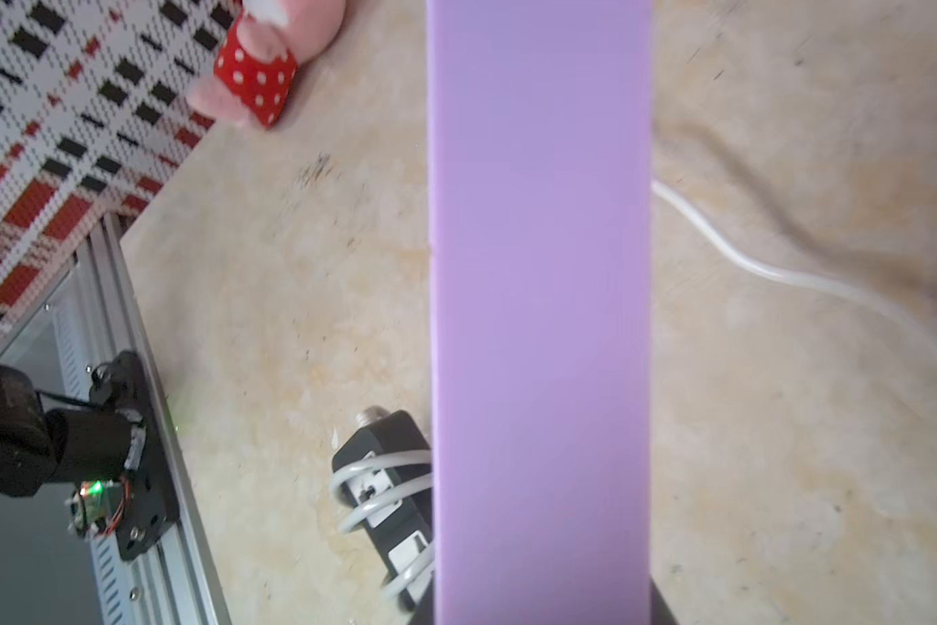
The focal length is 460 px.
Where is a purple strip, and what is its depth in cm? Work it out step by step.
Location: (539, 16)
Endpoints: (433, 352), (649, 352)
Apparent span = 649 − 433 = 216 px
Physical span ≈ 3.2 cm
Distance from the camera = focal length × physical span / apparent span = 460 × 3.2 / 216 = 6.8 cm
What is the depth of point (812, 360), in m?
0.253
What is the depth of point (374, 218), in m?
0.402
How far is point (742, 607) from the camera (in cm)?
24.3
